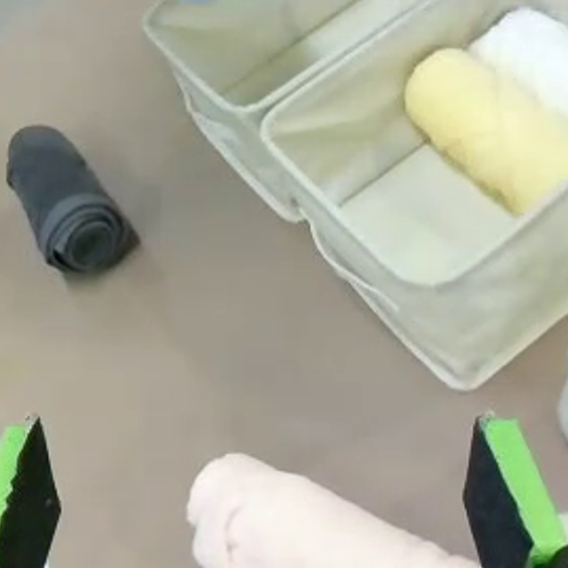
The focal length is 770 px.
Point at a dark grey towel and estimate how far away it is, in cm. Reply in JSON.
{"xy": [85, 235], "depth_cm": 69.5}
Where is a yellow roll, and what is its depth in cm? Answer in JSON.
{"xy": [493, 129], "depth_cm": 57.0}
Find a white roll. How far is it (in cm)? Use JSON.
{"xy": [535, 49], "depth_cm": 59.4}
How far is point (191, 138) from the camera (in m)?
0.806
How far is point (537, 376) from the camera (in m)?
0.525
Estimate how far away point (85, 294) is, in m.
0.734
